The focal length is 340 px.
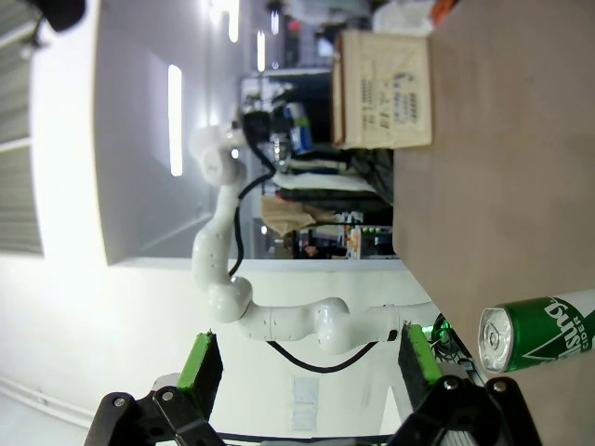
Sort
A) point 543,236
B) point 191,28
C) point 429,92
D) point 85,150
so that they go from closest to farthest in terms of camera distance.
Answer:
point 543,236 < point 429,92 < point 85,150 < point 191,28

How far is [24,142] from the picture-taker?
6.737ft

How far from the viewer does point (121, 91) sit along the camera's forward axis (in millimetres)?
1979

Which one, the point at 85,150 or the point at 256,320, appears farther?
the point at 85,150

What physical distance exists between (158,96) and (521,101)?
9.152ft

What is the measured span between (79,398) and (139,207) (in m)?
1.70

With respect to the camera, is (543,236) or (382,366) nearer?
(543,236)

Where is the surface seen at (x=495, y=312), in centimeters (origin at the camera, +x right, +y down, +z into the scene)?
(13.2, 5.6, 19.9)

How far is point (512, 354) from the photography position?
17.3 centimetres

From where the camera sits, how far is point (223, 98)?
3.65 metres

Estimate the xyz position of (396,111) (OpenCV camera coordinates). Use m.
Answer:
(0.210, -0.259, 0.693)

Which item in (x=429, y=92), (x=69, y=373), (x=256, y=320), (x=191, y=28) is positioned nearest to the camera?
(x=429, y=92)

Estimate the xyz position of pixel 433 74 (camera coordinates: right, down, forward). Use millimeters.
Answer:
(292, -342, 653)

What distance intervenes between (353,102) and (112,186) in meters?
1.85

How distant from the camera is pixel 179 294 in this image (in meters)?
1.90

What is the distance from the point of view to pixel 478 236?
0.48 meters

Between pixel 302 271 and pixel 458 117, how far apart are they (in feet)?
5.08

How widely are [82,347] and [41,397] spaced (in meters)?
1.03

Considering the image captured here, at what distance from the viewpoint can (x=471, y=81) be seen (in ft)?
1.54

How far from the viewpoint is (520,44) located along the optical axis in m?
0.31

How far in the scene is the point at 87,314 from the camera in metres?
1.96

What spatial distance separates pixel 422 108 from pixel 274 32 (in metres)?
3.46

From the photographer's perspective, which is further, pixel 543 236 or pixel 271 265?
pixel 271 265
